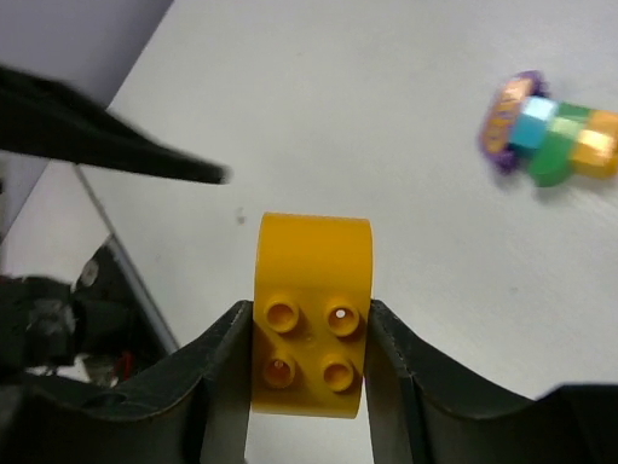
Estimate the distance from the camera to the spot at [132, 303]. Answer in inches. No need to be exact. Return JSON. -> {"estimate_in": 20}
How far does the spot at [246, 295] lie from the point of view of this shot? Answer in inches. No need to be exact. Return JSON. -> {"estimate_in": 17}
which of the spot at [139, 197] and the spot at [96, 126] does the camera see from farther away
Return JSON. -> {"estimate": "spot at [139, 197]"}
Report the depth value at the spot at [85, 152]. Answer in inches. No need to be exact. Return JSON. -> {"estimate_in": 5}
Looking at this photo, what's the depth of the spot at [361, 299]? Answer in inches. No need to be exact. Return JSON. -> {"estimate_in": 5}
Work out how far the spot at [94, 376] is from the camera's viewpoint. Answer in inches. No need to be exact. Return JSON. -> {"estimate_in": 20}
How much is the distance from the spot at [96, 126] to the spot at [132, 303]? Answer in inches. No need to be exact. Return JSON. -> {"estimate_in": 16}
